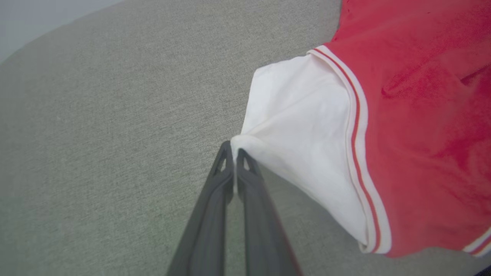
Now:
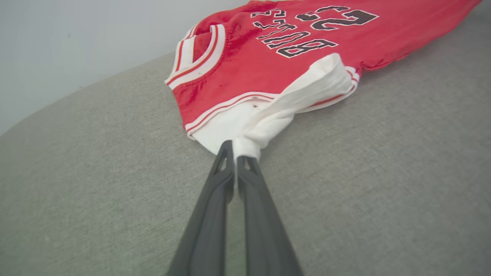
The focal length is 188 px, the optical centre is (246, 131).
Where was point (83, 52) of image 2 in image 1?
out of view
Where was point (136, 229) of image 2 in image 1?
[132, 109]
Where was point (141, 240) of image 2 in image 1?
[136, 116]
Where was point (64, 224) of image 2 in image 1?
[73, 109]
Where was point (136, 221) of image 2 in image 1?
[133, 104]
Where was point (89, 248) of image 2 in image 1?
[94, 123]
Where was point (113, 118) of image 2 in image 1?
[113, 35]
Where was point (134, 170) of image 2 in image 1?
[132, 71]
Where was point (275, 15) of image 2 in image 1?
out of view
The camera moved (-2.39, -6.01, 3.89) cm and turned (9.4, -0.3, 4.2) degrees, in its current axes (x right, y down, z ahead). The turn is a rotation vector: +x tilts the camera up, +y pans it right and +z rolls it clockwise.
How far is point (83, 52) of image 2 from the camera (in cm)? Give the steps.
Same point in image 1: out of view, so can't triangulate
Depth by eye ≈ 40.4 cm
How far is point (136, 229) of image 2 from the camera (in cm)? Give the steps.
Same point in image 1: (132, 109)
Lens distortion: small
Without the rotation = (132, 109) rotated by (-9.4, 0.3, -4.2) degrees = (133, 148)
Disparity in y = 148 - 229 = -81 px
Pixels from centre = 148 - 131 = 17 px
Depth = (focal length × move down - pixels from centre × move ahead) / disparity = (188 × (-6.01) - 17 × 3.89) / (-81) = (-1129.88 - 66.13) / (-81) = -1196.01 / (-81) = 14.8 cm
